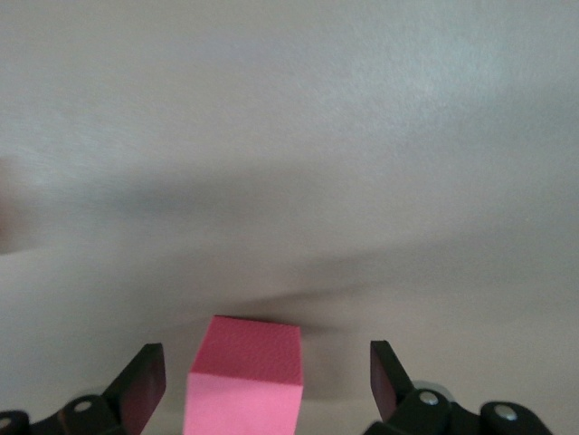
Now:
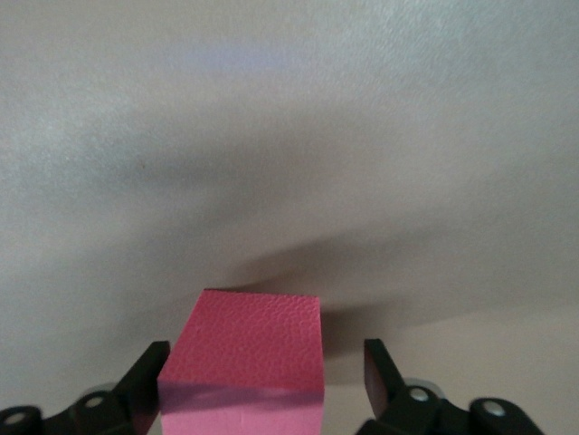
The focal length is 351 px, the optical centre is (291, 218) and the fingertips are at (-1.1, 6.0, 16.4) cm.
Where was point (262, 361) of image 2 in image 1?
[261, 365]
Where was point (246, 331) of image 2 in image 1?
[248, 345]
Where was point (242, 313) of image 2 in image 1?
[244, 333]
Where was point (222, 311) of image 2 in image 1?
[229, 331]
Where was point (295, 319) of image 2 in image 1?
[282, 340]
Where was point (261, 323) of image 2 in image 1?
[258, 341]
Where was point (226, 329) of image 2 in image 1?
[233, 343]
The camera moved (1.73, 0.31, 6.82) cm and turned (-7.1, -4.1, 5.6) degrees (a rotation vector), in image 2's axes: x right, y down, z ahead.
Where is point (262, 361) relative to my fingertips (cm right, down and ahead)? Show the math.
Match in image 1: (261, 365)
Lens distortion: small
With the camera's turn undone = (261, 365) rotated by (7.1, 4.1, -5.6) degrees = (299, 317)
Disparity in y = 317 - 361 = -44 px
Pixels from centre = 317 - 218 = 99 px
Depth = (focal length · move down - pixels from centre · move ahead) / disparity = (351 · 0.31 - 99 · 6.82) / (-44) = (108.81 - 675.18) / (-44) = -566.37 / (-44) = 12.9 cm
Right of the camera = (x - centre x) · depth / focal length = (262 - 291) · 12.9 / 351 = -1.1 cm
Down from the camera = (y - centre y) · depth / focal length = (361 - 218) · 12.9 / 351 = 5.3 cm
Offset = (right, down, depth) - fingertips = (-1.1, 5.3, 12.9) - (-1.1, 6.0, 16.4) = (0.0, -0.7, -3.5) cm
If I closed now, would that point be between the fingertips? maybe
